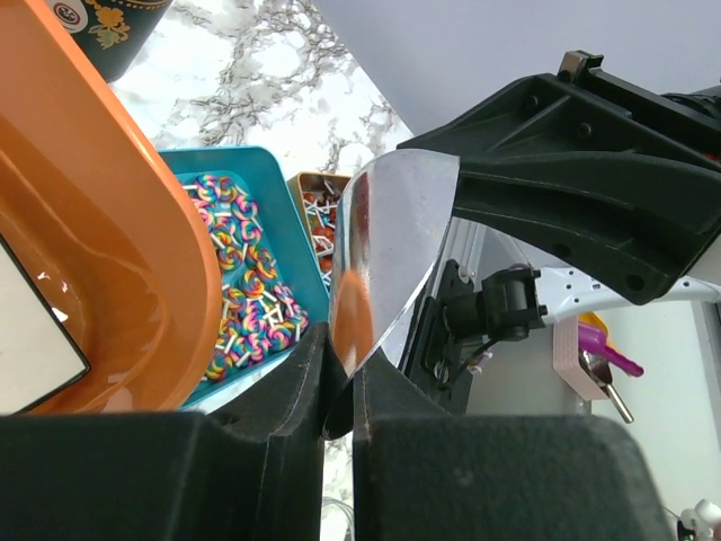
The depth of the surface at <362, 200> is 131 millimetres.
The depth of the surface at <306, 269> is 428 millimetres.
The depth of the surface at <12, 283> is 253 millimetres.
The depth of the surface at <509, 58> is 645 millimetres.
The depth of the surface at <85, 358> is 259 millimetres.
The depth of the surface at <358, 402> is 82 millimetres.
